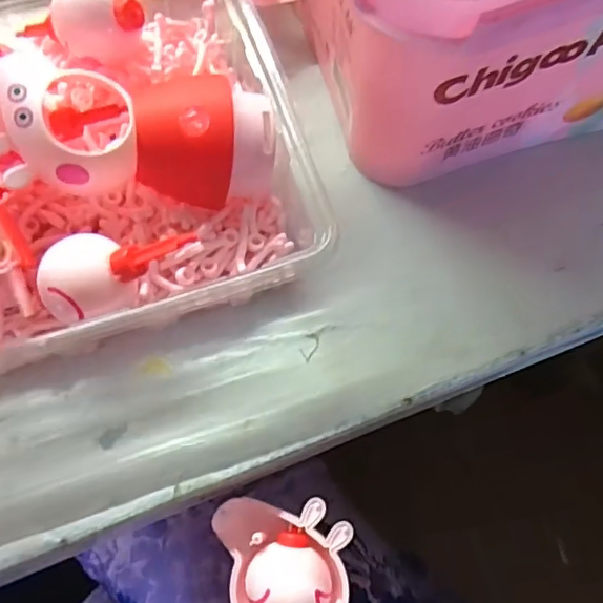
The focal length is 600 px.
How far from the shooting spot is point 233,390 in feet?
0.800

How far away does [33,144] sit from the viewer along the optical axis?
21.4 cm

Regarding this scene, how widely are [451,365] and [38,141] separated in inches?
7.01

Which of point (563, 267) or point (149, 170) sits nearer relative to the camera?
point (149, 170)

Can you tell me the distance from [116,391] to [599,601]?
88.9 centimetres

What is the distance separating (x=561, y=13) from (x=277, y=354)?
16.0 cm

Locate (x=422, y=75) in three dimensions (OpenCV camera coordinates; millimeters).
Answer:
(42, -79, 209)

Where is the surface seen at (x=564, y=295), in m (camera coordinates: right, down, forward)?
(0.115, -0.002, 0.261)

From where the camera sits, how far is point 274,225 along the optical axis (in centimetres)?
25.8

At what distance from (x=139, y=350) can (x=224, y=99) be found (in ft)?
0.346

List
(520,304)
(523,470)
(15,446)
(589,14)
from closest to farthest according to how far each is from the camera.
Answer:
(589,14) → (15,446) → (520,304) → (523,470)

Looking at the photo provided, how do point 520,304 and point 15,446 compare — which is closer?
point 15,446

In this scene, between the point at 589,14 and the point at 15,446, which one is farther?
the point at 15,446

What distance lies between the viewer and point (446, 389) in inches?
9.68

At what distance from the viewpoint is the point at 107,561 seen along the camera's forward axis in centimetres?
29.3

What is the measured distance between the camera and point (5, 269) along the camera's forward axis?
0.218 metres

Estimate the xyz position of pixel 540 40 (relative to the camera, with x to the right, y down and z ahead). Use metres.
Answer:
(0.085, -0.093, 0.213)

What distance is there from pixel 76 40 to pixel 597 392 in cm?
76.4

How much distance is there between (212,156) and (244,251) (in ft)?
0.134

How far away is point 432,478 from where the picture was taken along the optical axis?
934 millimetres

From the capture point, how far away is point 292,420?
238 millimetres

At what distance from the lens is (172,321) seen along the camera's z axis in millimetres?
252

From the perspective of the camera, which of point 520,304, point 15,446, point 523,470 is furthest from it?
point 523,470
